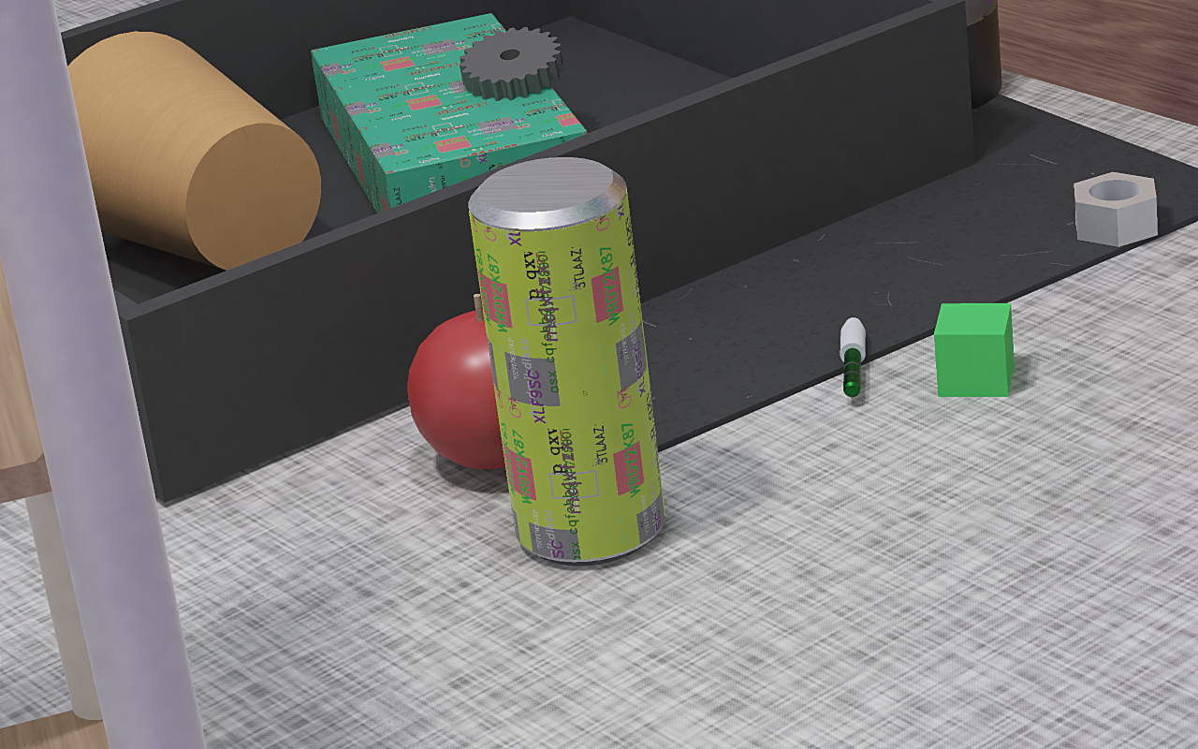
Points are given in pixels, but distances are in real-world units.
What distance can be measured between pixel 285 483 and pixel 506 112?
25.9 centimetres

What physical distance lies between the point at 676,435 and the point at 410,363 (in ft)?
0.373

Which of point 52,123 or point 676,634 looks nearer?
point 52,123

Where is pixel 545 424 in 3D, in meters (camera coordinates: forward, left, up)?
(1.018, 0.018, -0.017)

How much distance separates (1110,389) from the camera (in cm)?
111.8

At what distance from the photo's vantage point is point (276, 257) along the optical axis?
1.117 metres

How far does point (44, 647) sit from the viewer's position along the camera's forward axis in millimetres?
1038

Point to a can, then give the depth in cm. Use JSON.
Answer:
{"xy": [568, 359], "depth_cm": 100.6}

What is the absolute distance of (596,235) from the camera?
0.991 m

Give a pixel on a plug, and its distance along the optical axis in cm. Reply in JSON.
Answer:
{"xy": [853, 355], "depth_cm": 114.2}

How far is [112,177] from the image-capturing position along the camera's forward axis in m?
1.256

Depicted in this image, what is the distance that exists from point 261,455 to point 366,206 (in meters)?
0.226

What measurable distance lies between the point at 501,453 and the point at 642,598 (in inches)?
3.73

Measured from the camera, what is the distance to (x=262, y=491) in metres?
1.121

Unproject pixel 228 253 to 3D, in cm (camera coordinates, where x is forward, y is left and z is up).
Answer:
(124.0, 15.1, 5.0)

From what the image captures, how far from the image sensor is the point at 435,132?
130.7 centimetres

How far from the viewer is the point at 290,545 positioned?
108.2 cm

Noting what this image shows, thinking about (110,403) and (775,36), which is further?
(775,36)

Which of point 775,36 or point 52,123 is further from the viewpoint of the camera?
point 775,36
